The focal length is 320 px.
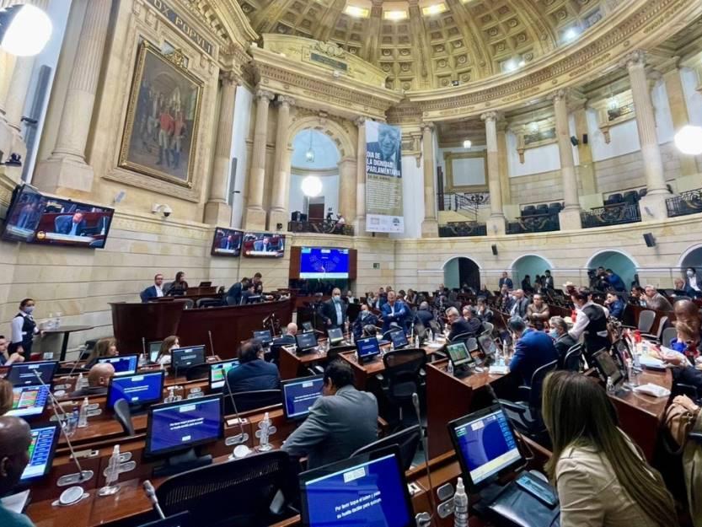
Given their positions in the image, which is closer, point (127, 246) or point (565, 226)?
point (127, 246)

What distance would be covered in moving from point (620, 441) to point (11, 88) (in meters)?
8.77

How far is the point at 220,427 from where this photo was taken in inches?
97.1

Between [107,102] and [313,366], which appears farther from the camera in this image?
[107,102]

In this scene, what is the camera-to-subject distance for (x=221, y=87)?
1280 cm

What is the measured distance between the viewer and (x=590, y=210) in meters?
11.6

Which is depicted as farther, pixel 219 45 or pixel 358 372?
pixel 219 45

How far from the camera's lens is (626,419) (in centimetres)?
240

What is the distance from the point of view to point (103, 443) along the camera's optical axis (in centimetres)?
238

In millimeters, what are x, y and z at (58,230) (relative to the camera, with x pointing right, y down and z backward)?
(-5567, -633, -6893)

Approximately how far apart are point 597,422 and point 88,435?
3.49 metres

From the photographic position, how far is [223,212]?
11765 millimetres

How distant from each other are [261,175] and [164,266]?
5525 millimetres

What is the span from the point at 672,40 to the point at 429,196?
1080cm

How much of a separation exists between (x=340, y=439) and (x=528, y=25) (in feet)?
63.9

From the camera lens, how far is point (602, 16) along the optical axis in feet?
39.6

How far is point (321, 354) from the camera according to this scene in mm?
5435

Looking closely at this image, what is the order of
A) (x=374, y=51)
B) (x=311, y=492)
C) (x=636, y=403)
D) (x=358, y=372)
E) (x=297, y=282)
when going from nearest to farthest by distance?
(x=311, y=492) → (x=636, y=403) → (x=358, y=372) → (x=297, y=282) → (x=374, y=51)

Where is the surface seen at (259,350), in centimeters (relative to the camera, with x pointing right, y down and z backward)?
(-100, 99, -380)

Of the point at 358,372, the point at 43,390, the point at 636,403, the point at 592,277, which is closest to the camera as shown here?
the point at 636,403

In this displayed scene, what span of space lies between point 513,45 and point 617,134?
6.77 m

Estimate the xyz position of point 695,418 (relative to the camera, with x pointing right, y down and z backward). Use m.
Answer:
(2.38, 1.07, -1.93)

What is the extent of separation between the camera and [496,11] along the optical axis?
48.5ft
